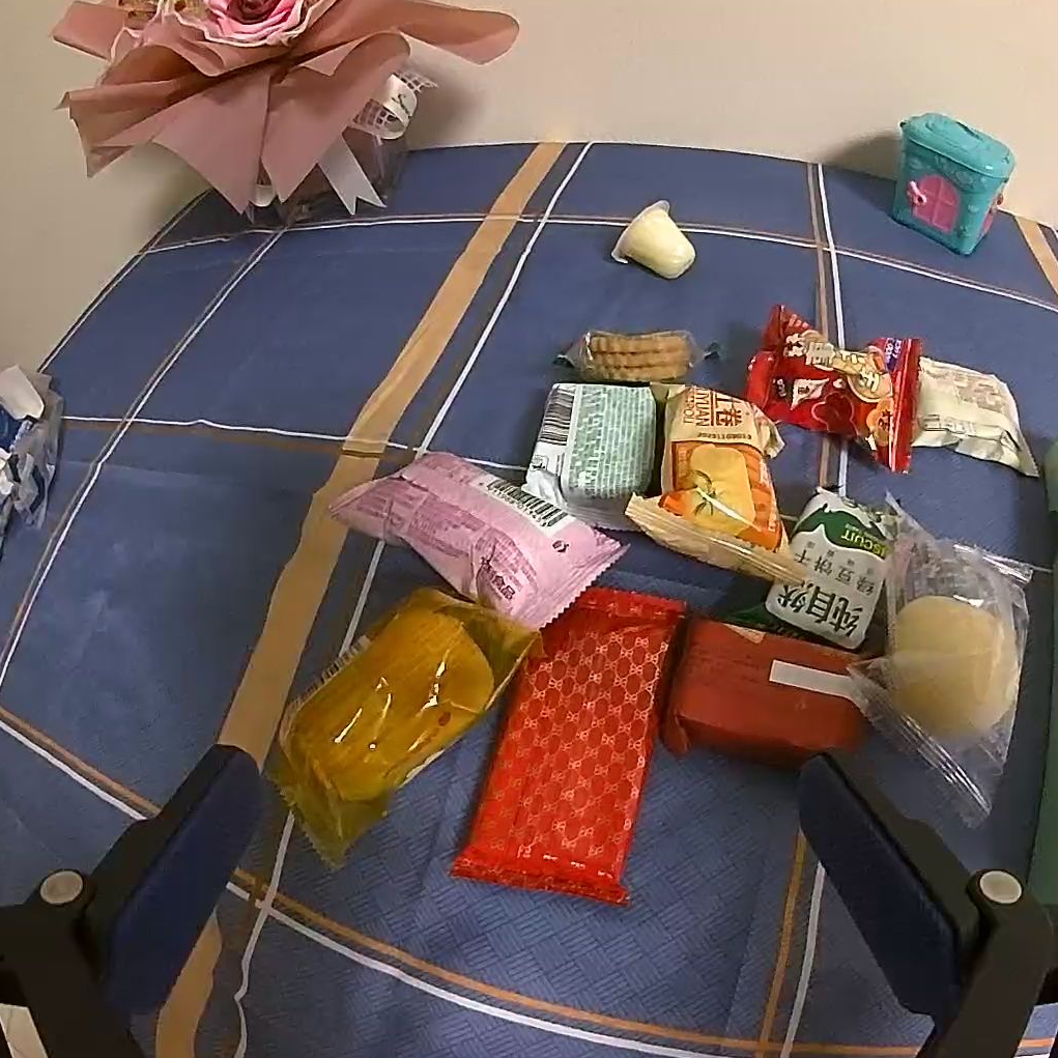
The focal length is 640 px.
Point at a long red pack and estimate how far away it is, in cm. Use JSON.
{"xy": [576, 739], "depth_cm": 21.9}
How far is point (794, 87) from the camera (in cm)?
36.9
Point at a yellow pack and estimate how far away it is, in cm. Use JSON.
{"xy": [390, 713], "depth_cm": 19.8}
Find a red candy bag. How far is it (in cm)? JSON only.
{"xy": [835, 387], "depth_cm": 25.2}
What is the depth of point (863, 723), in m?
0.196
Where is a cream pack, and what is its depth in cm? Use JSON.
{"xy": [975, 412], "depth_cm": 25.2}
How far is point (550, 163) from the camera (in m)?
0.452
